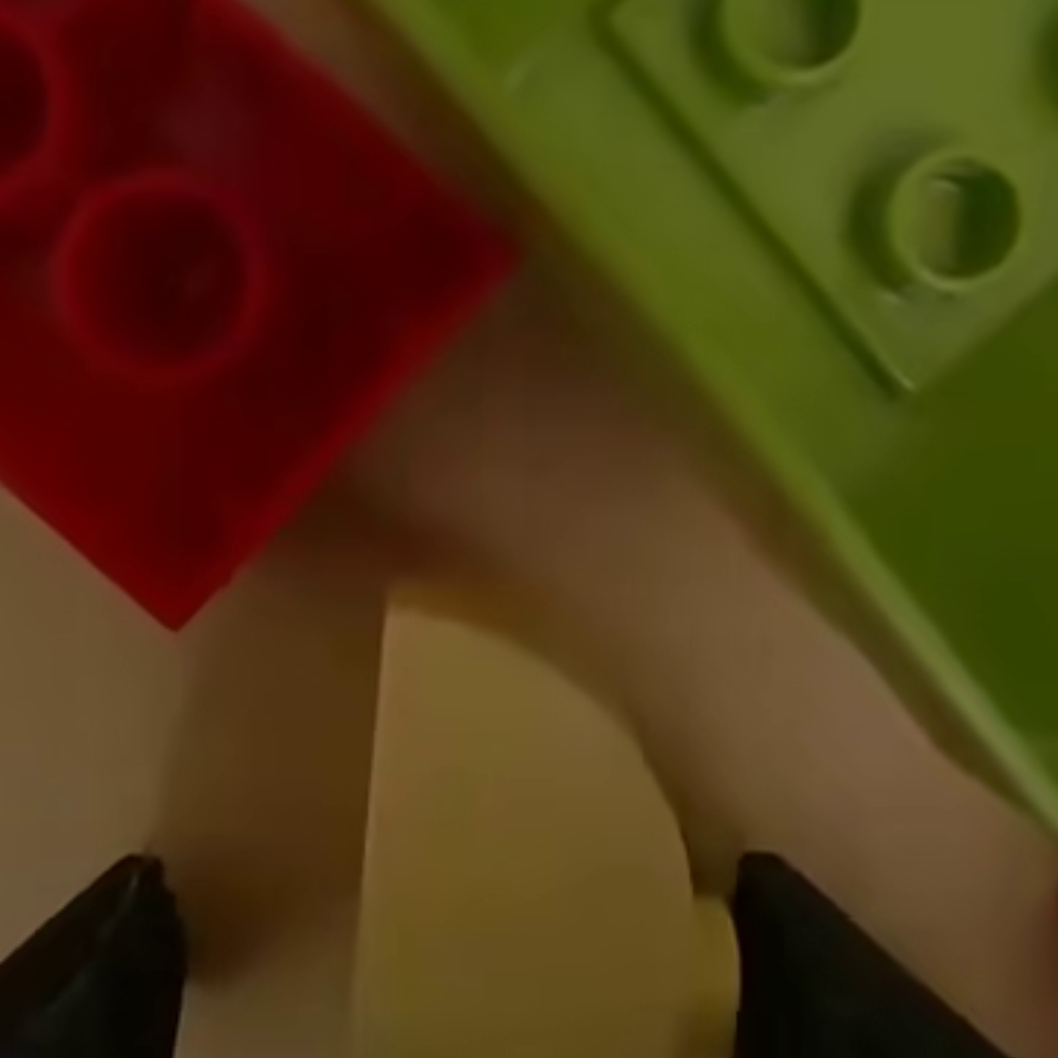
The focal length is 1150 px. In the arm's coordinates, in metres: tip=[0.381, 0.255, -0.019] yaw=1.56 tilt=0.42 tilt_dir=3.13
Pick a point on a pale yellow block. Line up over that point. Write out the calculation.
Pale yellow block: pixel (530, 936)
Spot straight below the gripper: (440, 922)
Gap right in the picture ≈ 0.006 m
Gap up in the picture ≈ 0.005 m
Picture right, in the arm's axes = (cos(yaw), sin(yaw)) = (cos(1.56), sin(1.56)) = (0.011, 1.000)
Picture up, in the arm's axes = (-sin(yaw), cos(yaw)) = (-1.000, 0.011)
Move = gap right * picture right + gap up * picture up = 0.006 * (0.011, 1.000) + 0.005 * (-1.000, 0.011) = (-0.005, 0.006) m
Goal = tip + move = (0.381, 0.255) + (-0.005, 0.006) = (0.376, 0.261) m
Length of the move = sqrt((-0.005)^2 + 0.006^2) = 0.008 m
Lined up before the move (within 0.02 m)? 0.008 < 0.02, so yes
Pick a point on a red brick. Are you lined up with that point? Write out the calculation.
Red brick: pixel (59, 176)
Spot straight below the gripper: (440, 922)
Gap right in the picture ≈ -0.025 m
Gap up in the picture ≈ 0.057 m
Picture right, in the arm's axes = (cos(yaw), sin(yaw)) = (cos(1.56), sin(1.56)) = (0.011, 1.000)
Picture up, in the arm's axes = (-sin(yaw), cos(yaw)) = (-1.000, 0.011)
Move = gap right * picture right + gap up * picture up = -0.025 * (0.011, 1.000) + 0.057 * (-1.000, 0.011) = (-0.057, -0.024) m
Goal = tip + move = (0.381, 0.255) + (-0.057, -0.024) = (0.324, 0.231) m
Length of the move = sqrt((-0.057)^2 + (-0.024)^2) = 0.062 m
Lined up (within 0.02 m)? 0.062 >= 0.02, so no
